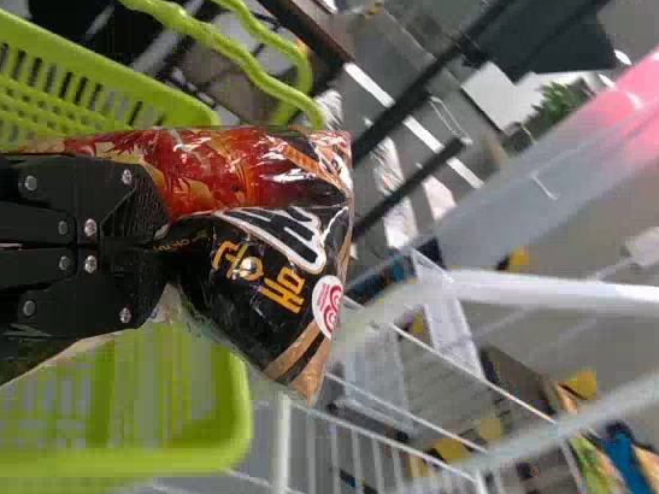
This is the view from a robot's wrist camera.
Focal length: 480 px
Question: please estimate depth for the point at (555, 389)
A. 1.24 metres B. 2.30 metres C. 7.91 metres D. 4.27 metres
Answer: A

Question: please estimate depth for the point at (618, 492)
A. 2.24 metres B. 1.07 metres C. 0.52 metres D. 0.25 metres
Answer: B

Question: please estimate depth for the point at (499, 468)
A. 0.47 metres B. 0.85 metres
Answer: A

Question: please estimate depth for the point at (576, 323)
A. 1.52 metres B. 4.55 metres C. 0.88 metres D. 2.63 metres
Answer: A

